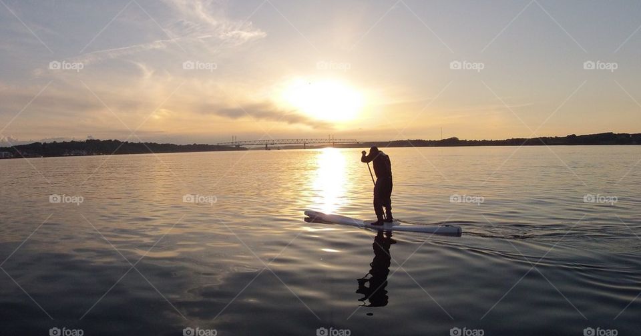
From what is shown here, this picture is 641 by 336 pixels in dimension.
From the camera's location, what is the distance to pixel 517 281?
8961 mm

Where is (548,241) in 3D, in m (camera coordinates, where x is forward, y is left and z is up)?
(12.77, -7.27, -2.35)

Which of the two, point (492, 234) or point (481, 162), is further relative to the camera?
point (481, 162)

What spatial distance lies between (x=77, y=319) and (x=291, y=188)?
84.6ft

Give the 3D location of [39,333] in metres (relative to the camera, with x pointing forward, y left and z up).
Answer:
(6.70, 4.71, -2.78)

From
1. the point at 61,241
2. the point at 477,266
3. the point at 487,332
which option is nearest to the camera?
the point at 487,332

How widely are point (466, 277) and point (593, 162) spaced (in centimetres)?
6764

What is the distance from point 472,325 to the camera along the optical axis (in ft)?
22.4

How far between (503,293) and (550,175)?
37953 millimetres

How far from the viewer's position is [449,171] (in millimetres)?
51000

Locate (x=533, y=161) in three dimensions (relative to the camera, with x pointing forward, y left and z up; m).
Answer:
(72.00, -38.38, 1.26)

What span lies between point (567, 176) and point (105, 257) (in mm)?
40602

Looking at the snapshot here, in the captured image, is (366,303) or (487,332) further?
(366,303)

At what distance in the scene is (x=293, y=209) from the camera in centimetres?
2128

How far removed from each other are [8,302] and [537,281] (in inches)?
441

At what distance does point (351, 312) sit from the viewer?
7.36 meters

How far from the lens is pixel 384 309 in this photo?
24.5ft

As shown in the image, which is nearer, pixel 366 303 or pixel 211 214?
pixel 366 303

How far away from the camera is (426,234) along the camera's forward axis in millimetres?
14438

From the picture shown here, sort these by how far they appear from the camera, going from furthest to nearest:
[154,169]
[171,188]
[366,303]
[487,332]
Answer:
[154,169], [171,188], [366,303], [487,332]

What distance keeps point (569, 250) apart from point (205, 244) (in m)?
11.1

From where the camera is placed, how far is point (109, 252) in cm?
1208

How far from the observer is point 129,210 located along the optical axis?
20781 mm
